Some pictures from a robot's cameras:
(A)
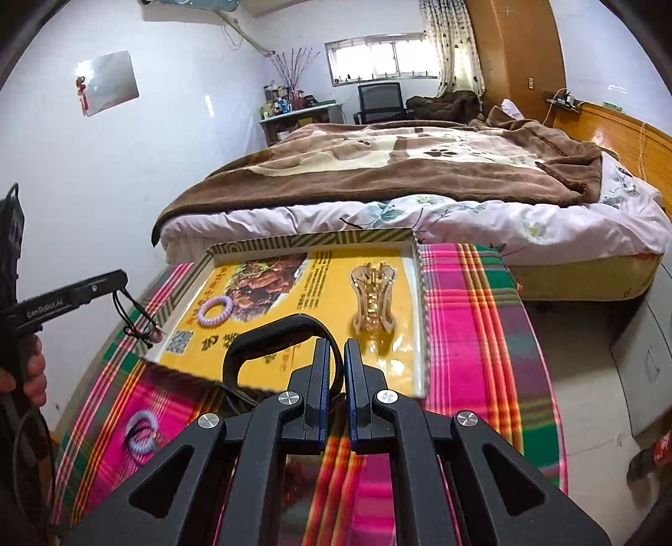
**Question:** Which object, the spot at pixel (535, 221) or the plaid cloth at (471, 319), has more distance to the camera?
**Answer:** spot at pixel (535, 221)

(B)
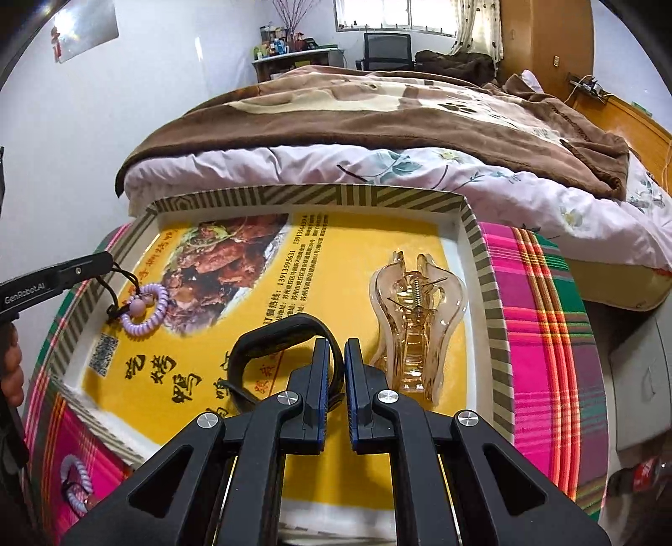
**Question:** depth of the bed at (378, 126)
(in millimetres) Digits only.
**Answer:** 510

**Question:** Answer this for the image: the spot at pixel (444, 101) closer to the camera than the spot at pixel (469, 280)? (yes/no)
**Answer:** no

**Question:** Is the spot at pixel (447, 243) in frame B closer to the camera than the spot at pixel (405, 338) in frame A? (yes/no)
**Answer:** yes

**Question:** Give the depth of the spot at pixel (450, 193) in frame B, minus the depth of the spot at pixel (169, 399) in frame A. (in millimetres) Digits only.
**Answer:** -38

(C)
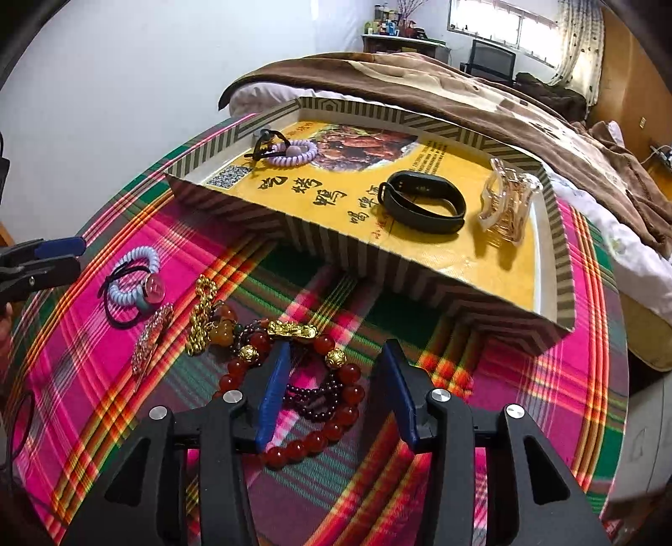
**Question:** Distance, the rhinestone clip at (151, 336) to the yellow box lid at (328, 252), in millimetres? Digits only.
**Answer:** 120

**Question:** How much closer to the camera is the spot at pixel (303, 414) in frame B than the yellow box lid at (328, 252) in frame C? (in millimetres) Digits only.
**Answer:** 75

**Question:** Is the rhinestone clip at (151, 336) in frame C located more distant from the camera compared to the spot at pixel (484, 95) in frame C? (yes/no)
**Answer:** no

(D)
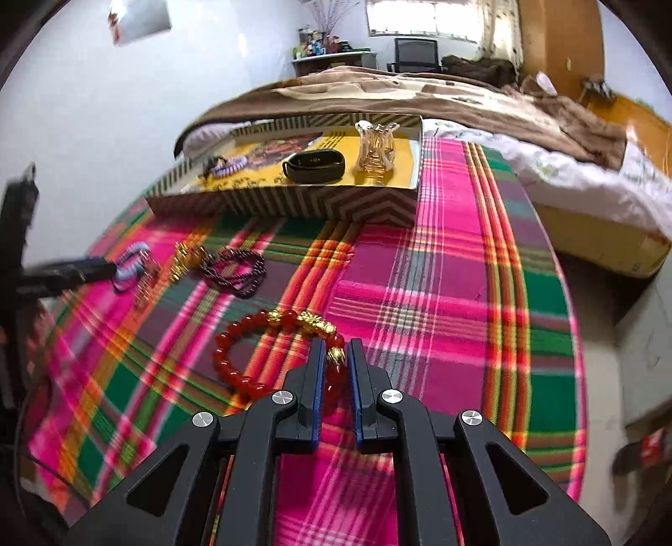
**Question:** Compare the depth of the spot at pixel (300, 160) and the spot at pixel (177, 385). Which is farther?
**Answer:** spot at pixel (300, 160)

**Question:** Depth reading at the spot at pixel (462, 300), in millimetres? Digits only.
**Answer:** 146

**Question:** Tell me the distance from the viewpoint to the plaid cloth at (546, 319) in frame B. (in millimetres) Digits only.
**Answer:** 144

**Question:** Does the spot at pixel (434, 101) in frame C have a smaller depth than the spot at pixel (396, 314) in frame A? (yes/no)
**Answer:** no

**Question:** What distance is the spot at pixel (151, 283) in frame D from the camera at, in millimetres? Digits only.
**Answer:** 194

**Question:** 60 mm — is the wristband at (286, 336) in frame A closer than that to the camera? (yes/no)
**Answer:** no

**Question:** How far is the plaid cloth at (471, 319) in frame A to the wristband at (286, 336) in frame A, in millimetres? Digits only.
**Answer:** 200

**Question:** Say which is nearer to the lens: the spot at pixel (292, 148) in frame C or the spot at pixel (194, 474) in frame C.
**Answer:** spot at pixel (194, 474) in frame C

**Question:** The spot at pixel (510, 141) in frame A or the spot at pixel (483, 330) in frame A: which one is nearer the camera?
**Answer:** spot at pixel (483, 330) in frame A

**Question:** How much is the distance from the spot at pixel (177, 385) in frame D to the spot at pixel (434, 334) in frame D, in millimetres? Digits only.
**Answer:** 157

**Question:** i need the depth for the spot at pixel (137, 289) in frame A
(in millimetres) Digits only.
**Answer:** 1198

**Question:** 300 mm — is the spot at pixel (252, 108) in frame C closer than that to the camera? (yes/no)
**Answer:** no

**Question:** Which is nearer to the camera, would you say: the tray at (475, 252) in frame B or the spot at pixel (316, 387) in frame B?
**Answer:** spot at pixel (316, 387) in frame B

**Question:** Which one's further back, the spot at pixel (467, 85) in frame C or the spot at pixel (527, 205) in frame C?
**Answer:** spot at pixel (467, 85) in frame C

